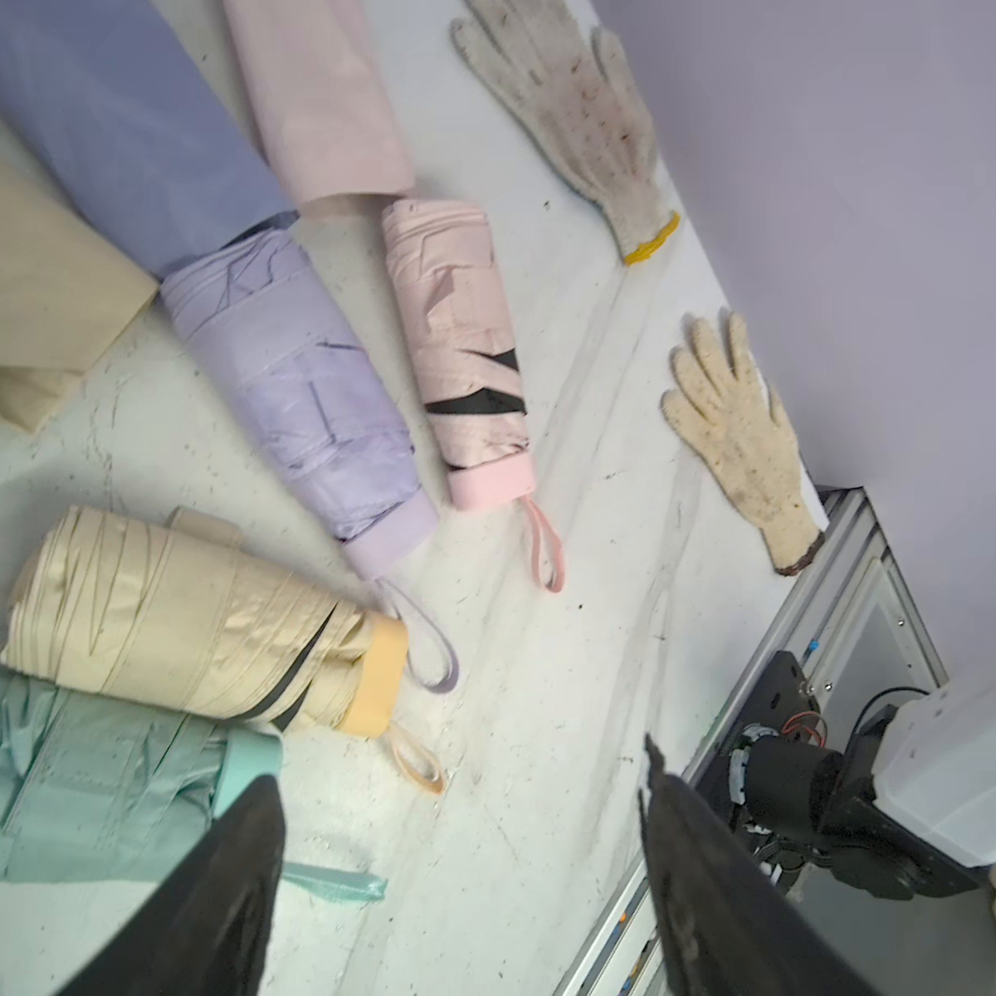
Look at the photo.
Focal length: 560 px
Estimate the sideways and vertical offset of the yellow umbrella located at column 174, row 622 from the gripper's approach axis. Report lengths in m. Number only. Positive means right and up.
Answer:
(-0.113, -0.048)
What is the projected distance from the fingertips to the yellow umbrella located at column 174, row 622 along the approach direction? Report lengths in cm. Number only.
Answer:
10.5
